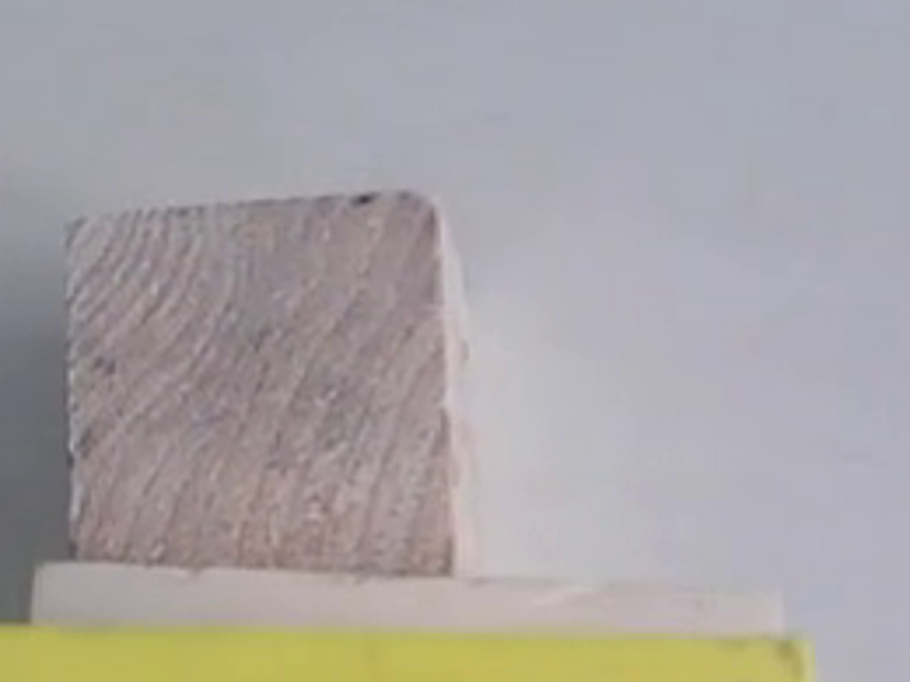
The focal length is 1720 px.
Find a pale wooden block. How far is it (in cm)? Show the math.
Pixel: (264, 351)
Edges: (72, 390), (457, 383)
Span in the image = √((457 − 72)² + (390 − 383)²) = 385 px
Real span ≈ 5.1 cm
Distance from the camera = focal length × real span ÷ span in the image = 1720 × 5.1 ÷ 385 = 22.8 cm
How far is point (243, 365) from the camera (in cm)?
22.2
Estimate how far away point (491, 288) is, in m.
0.27
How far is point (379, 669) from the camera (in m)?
0.12
